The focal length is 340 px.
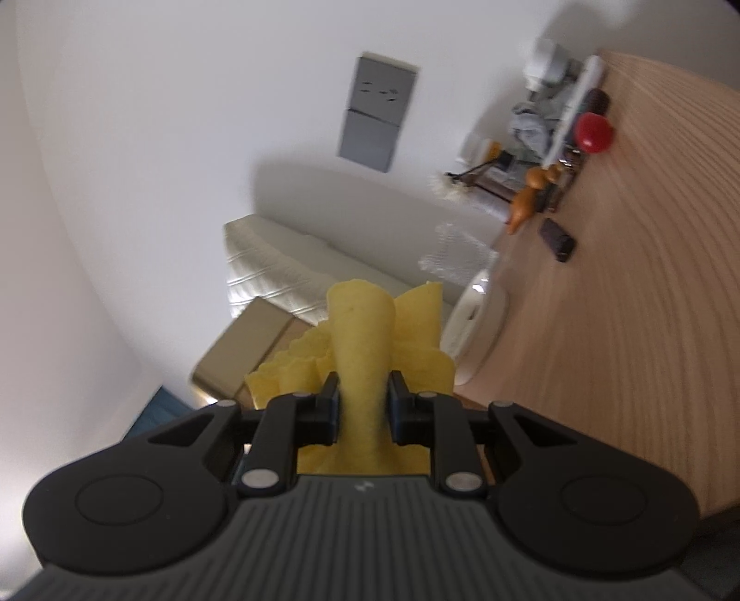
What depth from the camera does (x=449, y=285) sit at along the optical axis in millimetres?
587

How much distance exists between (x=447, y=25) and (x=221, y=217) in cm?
59.7

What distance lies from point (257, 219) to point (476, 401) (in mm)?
534

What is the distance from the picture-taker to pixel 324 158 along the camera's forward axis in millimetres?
517

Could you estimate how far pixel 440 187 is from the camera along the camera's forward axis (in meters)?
0.394

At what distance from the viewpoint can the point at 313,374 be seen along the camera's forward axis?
12.7 centimetres

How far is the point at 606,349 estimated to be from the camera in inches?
5.12

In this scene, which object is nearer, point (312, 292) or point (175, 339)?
point (312, 292)

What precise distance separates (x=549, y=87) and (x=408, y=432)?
38.9 centimetres

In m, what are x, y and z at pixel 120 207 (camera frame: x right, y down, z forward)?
(-0.762, -0.293, 0.860)

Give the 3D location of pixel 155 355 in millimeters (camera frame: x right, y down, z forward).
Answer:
(-1183, 311, 1699)

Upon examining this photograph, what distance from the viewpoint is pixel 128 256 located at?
41.29 inches

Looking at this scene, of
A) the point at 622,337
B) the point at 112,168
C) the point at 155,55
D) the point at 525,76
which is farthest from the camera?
the point at 112,168

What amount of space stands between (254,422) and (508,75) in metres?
0.440

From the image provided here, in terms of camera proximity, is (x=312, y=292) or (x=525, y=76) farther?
(x=312, y=292)

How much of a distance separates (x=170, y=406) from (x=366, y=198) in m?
2.387

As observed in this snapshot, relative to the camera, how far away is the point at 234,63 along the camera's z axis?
43.7 cm

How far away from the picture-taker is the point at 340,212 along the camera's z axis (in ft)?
1.905

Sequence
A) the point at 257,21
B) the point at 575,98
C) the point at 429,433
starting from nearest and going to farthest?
the point at 429,433 → the point at 575,98 → the point at 257,21

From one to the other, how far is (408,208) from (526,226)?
213 millimetres

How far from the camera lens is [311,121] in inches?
18.80

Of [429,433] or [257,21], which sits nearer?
[429,433]

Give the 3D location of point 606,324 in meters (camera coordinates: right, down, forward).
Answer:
(0.118, 0.012, 0.138)
